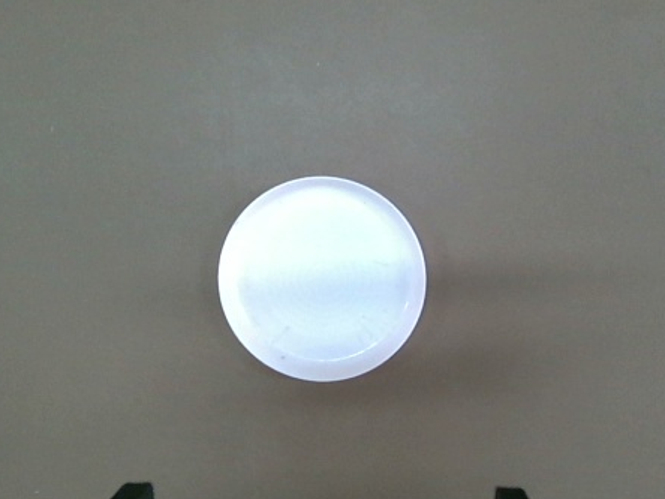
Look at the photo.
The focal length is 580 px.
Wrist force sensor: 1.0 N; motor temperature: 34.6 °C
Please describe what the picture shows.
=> The picture shows a round, white, plate-like object lying alone on a plain greyish-brown surface, with two small dark shapes at the bottom edge.
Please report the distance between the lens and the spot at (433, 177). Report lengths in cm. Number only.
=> 52.3
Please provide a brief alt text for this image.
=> White round dish on plain surface
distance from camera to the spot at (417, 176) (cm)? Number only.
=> 52.4
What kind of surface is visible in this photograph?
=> The surface is plain, flat and greyish-brown.
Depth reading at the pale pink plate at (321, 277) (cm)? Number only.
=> 53.5
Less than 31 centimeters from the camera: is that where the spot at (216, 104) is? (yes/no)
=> No
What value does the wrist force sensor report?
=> 1.0 N
